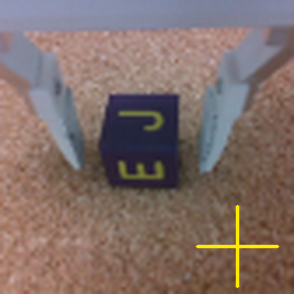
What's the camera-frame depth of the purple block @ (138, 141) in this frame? 6.7 in
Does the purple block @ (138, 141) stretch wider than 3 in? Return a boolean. false
